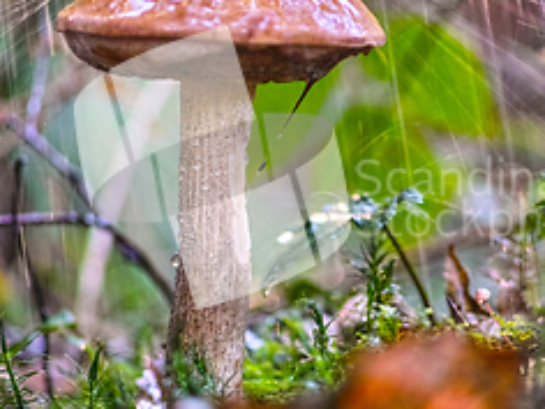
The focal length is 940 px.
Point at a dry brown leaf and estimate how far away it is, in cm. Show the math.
Position in the image: (432, 398)
Edges: (336, 407), (520, 391)
Size in pixels = sqrt((520 - 336)**2 + (407 - 391)**2) = 185 px
Physical size ~ 3.3 cm
Depth = focal length * physical size / size in pixels = 940 * 3.3 / 185 = 16.8 cm
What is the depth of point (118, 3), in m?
0.240
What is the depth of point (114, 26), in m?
0.236
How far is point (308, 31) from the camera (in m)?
0.237
